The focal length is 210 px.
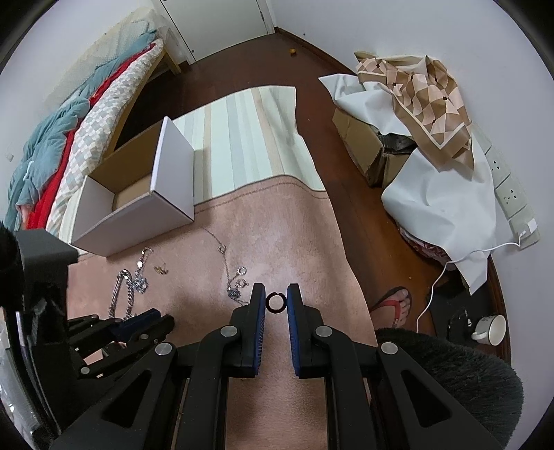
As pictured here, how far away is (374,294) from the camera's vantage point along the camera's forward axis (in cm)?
55.0

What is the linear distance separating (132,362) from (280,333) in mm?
124

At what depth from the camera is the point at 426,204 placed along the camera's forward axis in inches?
17.75

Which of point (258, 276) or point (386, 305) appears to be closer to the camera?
point (258, 276)

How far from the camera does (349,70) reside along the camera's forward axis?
2.761 ft

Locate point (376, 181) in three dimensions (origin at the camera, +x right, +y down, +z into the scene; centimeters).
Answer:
(33.0, -17.3, 62.9)

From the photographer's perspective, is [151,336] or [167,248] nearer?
[151,336]

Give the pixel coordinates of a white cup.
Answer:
(491, 329)

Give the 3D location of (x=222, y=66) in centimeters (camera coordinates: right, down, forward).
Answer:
(-43.5, -138.3, 131.1)

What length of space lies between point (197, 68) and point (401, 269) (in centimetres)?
220.7

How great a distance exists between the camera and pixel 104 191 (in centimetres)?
27.0

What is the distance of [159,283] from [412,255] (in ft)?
2.130

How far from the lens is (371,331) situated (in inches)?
6.58

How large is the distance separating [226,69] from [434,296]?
1864 mm

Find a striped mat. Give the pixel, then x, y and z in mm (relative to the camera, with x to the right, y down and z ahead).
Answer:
[249, 138], at (-33, -125, 256)

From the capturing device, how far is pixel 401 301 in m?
0.501

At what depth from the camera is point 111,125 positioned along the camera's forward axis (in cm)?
54.1

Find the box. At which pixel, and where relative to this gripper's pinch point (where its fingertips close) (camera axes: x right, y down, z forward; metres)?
[139, 207], offset (-0.134, -0.063, 0.047)

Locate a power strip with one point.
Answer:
[509, 194]

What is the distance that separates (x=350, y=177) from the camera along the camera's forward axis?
0.701 metres

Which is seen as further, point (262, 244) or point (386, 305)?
point (386, 305)
